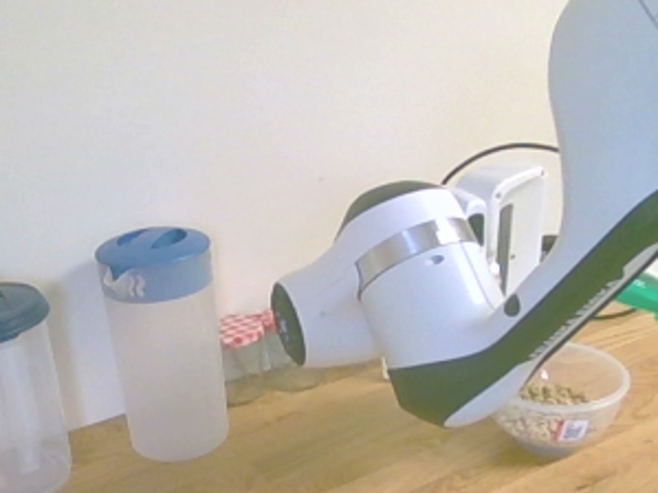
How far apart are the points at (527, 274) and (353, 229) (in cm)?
22.6
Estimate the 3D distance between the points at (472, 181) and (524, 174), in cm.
4.4
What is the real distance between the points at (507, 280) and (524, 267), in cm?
2.1
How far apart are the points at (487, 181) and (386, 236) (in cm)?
16.1
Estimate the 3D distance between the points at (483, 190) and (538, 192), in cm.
6.1
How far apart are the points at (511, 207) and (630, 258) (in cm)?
26.2
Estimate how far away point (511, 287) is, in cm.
77.8
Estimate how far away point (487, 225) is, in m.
0.72
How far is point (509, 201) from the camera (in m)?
0.74
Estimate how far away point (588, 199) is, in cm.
47.9
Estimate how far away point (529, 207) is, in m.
0.75
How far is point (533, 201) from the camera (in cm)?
75.2
